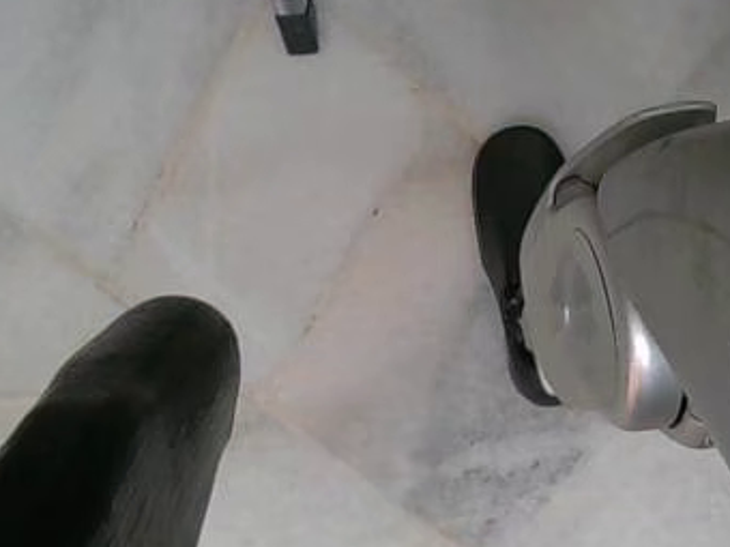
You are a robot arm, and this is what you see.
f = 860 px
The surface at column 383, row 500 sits 62.7 cm from the camera.
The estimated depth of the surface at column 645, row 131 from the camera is 31.3 cm.
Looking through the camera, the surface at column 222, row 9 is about 60.7 cm away.
